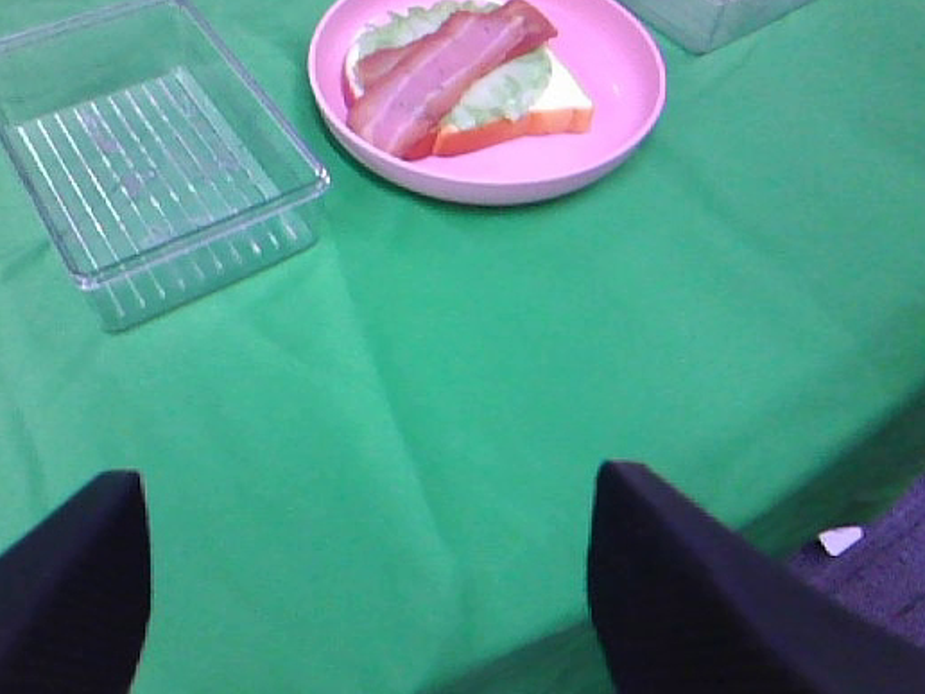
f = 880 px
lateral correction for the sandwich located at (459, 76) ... Right
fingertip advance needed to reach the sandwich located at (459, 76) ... 42.4 cm
